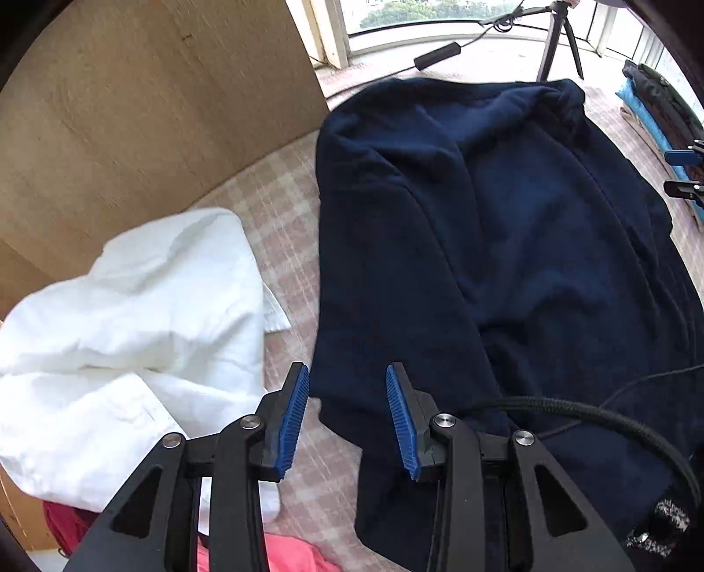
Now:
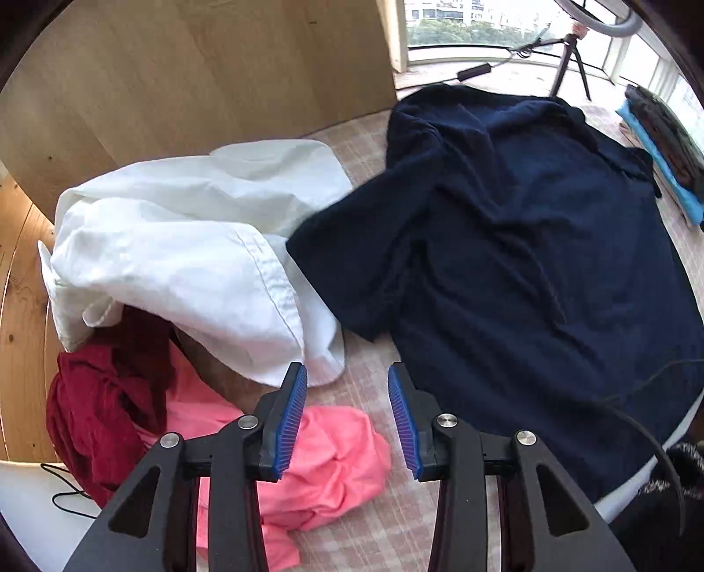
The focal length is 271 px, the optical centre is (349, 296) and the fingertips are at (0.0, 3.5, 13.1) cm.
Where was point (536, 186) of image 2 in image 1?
[532, 234]
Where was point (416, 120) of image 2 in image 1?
[355, 147]
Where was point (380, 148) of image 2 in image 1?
[304, 197]
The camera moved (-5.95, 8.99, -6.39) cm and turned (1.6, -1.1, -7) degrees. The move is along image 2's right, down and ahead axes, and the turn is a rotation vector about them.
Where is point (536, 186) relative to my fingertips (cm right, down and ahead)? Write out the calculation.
Match in image 1: (532, 234)
Lens distortion: too large to triangulate
Depth: about 21.7 cm
Right of the camera: about 19.6 cm
Down from the camera: about -11.5 cm
Offset = (right, down, depth) - fingertips = (19.6, -11.5, 21.7) - (0.0, 3.5, 13.1) = (19.6, -15.0, 8.6) cm
Would closing now pinch that exact spot? no
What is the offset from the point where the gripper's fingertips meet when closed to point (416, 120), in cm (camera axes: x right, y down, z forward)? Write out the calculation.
Match in image 1: (355, 147)
Lens distortion: too large to triangulate
Depth: about 24.4 cm
Right of the camera: about 7.3 cm
Down from the camera: about -19.2 cm
Offset = (right, down, depth) - fingertips = (7.3, -19.2, 24.4) - (0.0, 3.5, 13.1) = (7.3, -22.7, 11.3) cm
Would closing now pinch that exact spot? no
